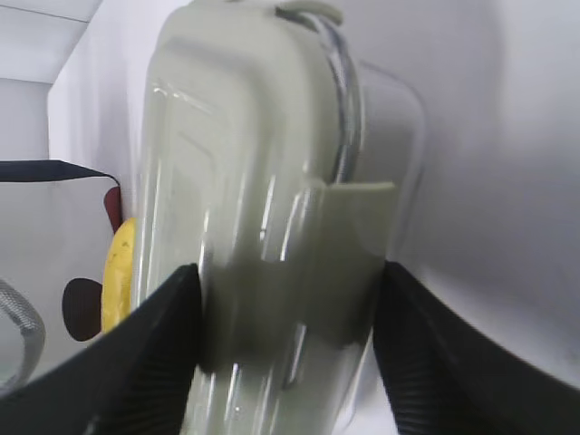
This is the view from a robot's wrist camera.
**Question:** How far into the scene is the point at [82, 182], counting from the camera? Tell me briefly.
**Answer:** Somewhere near 41.9 centimeters.

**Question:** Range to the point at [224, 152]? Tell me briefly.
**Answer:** Estimated at 10.7 centimeters.

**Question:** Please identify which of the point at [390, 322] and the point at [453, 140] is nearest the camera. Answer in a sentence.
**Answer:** The point at [390, 322] sits closer.

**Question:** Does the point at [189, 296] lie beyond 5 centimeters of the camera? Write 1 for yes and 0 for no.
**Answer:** 1

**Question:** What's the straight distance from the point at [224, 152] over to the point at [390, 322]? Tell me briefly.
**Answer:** Just about 5.6 centimeters.

